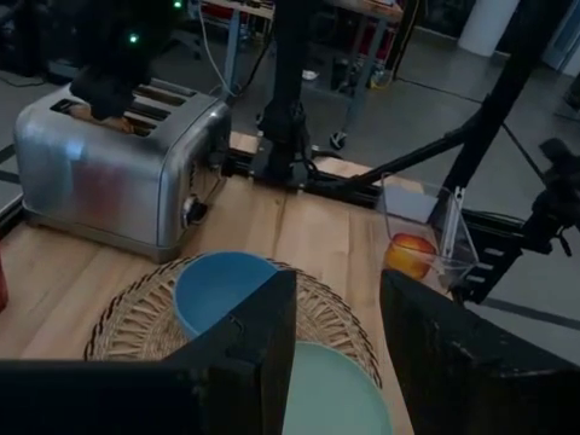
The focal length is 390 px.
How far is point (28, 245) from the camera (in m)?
0.564
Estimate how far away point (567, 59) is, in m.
5.558
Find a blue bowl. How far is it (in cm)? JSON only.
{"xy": [224, 276], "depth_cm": 54.6}
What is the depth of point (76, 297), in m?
0.517
